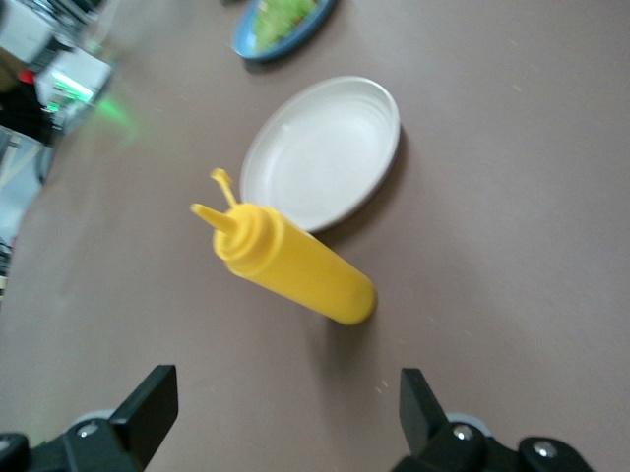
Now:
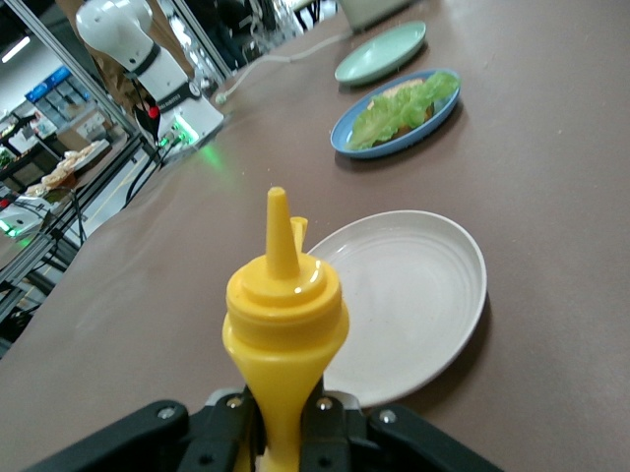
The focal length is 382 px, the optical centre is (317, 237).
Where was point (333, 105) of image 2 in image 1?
[222, 20]
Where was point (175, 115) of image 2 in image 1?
[54, 74]
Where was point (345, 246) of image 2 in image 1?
[283, 129]
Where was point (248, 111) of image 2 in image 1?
[133, 51]
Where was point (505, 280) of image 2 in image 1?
[409, 109]
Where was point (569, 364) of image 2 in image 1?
[459, 143]
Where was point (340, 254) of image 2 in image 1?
[281, 137]
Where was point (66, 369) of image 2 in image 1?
[70, 326]
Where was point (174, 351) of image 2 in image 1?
[169, 265]
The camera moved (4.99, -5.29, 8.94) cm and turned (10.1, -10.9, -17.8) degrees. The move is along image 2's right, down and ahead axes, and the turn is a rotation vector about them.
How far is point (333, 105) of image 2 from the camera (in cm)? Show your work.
In image 1: (222, 20)
Lens distortion: small
With the camera's turn undone = (222, 20) rotated by (-10.1, 10.9, 17.8) degrees = (354, 97)
Disparity in x = 354 - 333 = 21 px
Pixels from centre = 354 - 317 = 37 px
Depth = (focal length * move right - pixels from centre * move ahead) / disparity = (382 * 4.99 - 37 * 8.94) / 21 = (1906.18 - 330.78) / 21 = 1575.4 / 21 = 75.0 cm
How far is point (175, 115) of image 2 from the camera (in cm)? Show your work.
In image 1: (54, 74)
Lens distortion: small
With the camera's turn undone = (54, 74) rotated by (-10.1, 10.9, 17.8) degrees = (203, 108)
Disparity in x = 203 - 175 = 28 px
Pixels from centre = 203 - 317 = -114 px
Depth = (focal length * move right - pixels from centre * move ahead) / disparity = (382 * 4.99 - (-114) * 8.94) / 28 = (1906.18 - (-1019.16)) / 28 = 2925.34 / 28 = 104.5 cm
